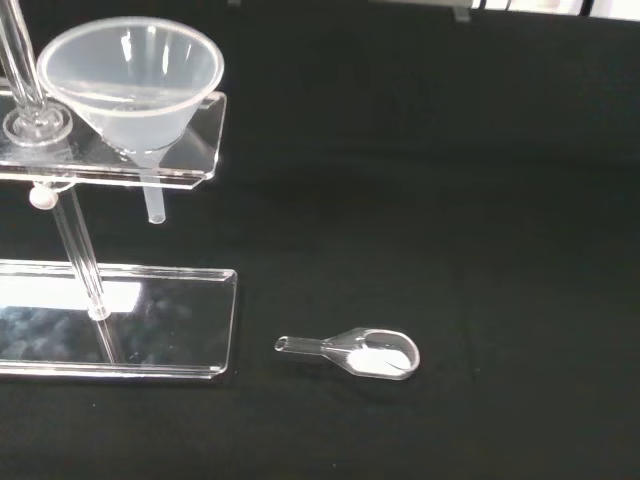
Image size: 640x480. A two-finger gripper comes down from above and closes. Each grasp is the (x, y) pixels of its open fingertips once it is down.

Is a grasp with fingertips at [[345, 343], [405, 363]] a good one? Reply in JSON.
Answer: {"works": false, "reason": "too_narrow"}

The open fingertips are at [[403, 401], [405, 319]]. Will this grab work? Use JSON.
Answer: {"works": true}

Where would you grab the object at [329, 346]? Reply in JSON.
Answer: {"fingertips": [[373, 327], [376, 380]]}

